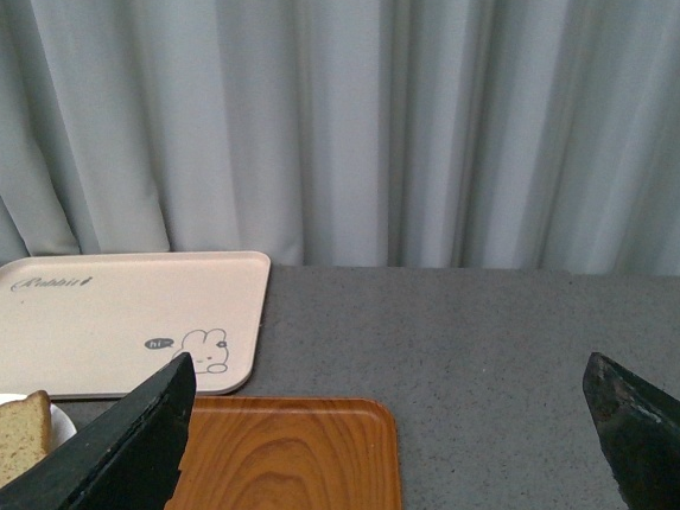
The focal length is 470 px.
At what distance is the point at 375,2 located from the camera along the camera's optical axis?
51.2 cm

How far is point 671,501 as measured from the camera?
76 mm

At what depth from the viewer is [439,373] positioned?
49.4 centimetres

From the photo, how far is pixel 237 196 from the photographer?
2.094 feet

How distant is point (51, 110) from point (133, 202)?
0.473 feet

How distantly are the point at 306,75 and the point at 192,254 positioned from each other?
0.987 feet

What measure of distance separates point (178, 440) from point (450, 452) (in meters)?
0.369

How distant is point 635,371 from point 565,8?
1.308 feet

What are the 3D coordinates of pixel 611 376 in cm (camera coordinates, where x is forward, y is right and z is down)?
(9.1, 5.3, 2.4)

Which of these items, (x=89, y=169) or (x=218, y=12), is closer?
(x=218, y=12)

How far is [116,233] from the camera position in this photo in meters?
0.662

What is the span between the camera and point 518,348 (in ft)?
1.728

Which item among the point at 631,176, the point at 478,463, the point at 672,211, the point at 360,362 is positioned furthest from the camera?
the point at 672,211

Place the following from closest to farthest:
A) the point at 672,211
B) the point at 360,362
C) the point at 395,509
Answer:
the point at 395,509 → the point at 360,362 → the point at 672,211

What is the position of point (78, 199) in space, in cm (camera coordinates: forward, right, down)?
(64.7, -35.9, -7.6)

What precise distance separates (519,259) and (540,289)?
0.208 ft

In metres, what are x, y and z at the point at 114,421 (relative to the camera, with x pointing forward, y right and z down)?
(0.076, -0.036, 0.027)

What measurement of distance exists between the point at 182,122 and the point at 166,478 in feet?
1.870

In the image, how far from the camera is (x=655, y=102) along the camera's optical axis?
1.802 feet

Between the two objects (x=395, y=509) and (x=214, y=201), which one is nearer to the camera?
(x=395, y=509)

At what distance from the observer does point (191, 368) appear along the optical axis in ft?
0.320

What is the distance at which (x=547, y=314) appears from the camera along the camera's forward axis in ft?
1.905

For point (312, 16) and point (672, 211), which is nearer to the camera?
point (312, 16)
